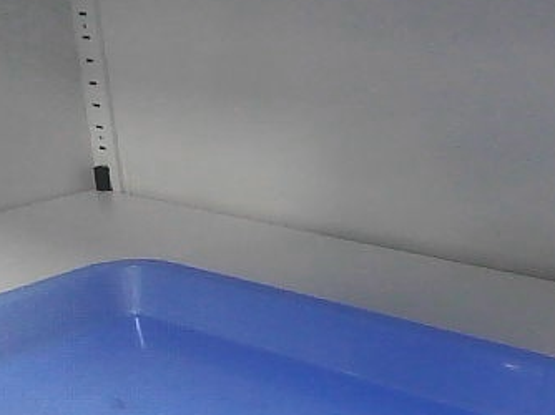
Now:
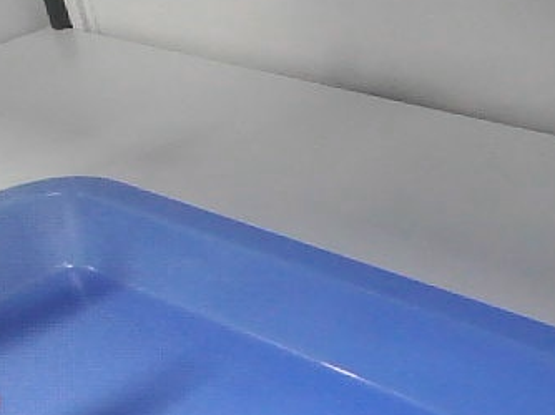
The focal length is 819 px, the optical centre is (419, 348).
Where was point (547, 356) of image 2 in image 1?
[425, 338]
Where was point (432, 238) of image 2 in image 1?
[367, 307]
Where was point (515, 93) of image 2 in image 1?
[427, 231]
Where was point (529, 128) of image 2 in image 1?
[436, 254]
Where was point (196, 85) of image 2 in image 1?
[206, 227]
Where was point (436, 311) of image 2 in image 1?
[364, 320]
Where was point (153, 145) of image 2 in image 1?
[178, 258]
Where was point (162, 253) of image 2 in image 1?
[195, 300]
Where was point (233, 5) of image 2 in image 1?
[237, 175]
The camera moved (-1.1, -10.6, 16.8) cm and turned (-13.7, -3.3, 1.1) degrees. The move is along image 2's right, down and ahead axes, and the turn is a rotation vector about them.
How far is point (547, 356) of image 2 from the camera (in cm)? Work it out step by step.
In image 1: (425, 338)
Lens distortion: small
With the camera's turn undone = (425, 338) rotated by (13.7, 3.3, -1.1) degrees = (471, 137)
Shift in y = 137 − 356 = -219 px
Pixels from centre = 137 − 348 = -211 px
Depth = (focal length × move down − pixels from centre × move ahead) / shift = (819 × (-10.6) − (-211) × 16.8) / (-219) = (-8681.4 − (-3544.8)) / (-219) = -5136.6 / (-219) = 23.5 cm
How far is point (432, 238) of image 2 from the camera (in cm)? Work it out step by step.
In image 1: (367, 307)
Lens distortion: small
With the camera's turn undone = (367, 307) rotated by (13.7, 3.3, -1.1) degrees = (411, 105)
Shift in y = 105 − 238 = -133 px
Pixels from centre = 105 − 348 = -243 px
Depth = (focal length × move down − pixels from centre × move ahead) / shift = (819 × (-10.6) − (-243) × 16.8) / (-133) = (-8681.4 − (-4082.4)) / (-133) = -4599 / (-133) = 34.6 cm
